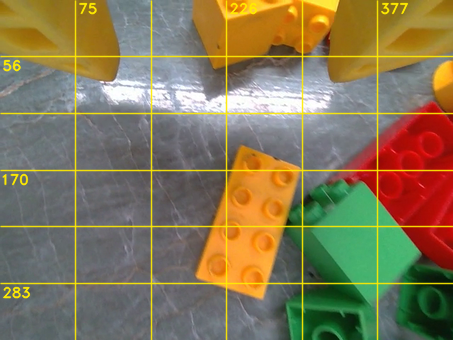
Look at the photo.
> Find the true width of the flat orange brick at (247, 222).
about 0.032 metres
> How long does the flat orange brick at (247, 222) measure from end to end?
about 0.063 metres
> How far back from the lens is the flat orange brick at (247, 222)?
about 0.126 metres
